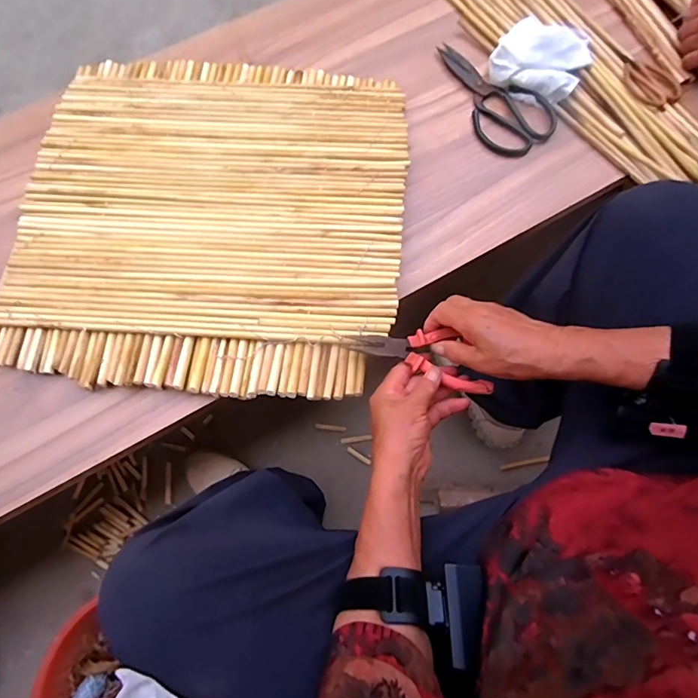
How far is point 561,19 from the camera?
2.035ft

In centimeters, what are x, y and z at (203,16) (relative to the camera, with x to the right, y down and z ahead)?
(-33.5, -76.4, 96.4)

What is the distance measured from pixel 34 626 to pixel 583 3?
1.241 meters

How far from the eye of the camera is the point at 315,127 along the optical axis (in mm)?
548

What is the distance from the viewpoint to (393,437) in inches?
14.95

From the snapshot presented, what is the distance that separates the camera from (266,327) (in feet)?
1.524

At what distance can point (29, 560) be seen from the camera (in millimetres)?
660

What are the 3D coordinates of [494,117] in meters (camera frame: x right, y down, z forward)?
(0.193, -0.309, 0.584)

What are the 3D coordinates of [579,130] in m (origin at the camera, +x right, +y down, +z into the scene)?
(0.302, -0.289, 0.582)

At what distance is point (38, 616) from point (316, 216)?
2.466 ft

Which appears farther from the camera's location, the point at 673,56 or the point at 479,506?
the point at 673,56

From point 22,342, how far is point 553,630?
0.548 m

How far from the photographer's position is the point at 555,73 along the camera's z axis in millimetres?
566

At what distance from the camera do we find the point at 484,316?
1.282ft

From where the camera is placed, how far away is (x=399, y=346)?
43.8cm

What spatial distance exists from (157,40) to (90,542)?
105.1cm

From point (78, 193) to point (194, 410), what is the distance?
0.298 m

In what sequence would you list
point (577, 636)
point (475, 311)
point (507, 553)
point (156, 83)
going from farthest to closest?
point (156, 83) > point (475, 311) > point (507, 553) > point (577, 636)

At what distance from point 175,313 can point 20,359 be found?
0.178m

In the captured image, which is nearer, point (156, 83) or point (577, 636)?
point (577, 636)

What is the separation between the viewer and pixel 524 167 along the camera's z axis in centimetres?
57.0

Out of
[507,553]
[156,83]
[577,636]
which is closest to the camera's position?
[577,636]

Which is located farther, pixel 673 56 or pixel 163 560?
pixel 673 56
